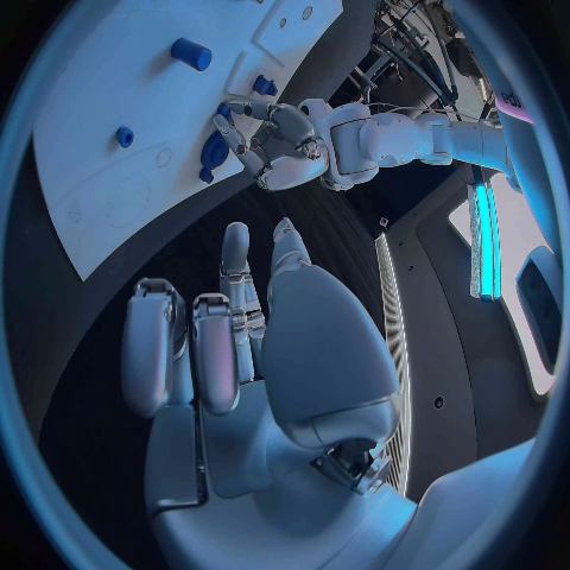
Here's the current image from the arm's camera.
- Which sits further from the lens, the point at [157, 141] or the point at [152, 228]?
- The point at [152, 228].
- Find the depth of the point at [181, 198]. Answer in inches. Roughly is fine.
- Around 9 inches.
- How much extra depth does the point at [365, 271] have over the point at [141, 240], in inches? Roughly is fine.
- Around 66 inches.
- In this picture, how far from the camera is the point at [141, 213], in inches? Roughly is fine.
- Around 6 inches.
